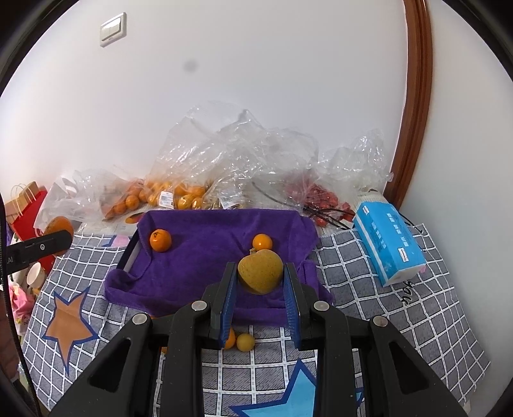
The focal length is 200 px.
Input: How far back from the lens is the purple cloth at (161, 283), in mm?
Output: ~291 millimetres.
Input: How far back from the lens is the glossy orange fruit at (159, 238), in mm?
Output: ~326 millimetres.
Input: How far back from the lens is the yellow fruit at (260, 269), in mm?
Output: ~109 millimetres.
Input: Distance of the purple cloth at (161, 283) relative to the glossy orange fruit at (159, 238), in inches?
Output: ~3.3 inches.
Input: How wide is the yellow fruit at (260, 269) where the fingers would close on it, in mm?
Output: ~27 millimetres.
